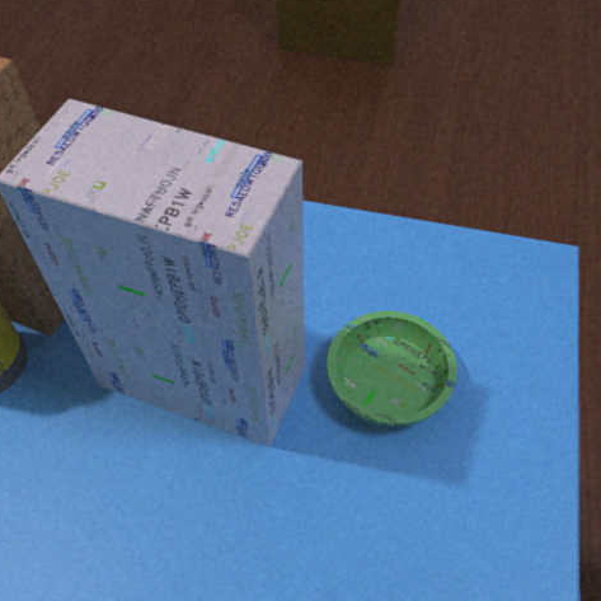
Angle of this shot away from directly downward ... 36 degrees
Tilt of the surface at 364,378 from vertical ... 90 degrees
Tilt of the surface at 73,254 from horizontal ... 90 degrees
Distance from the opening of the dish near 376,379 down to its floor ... 0.5 inches
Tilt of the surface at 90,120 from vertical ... 90 degrees
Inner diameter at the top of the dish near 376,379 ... 2.6 inches
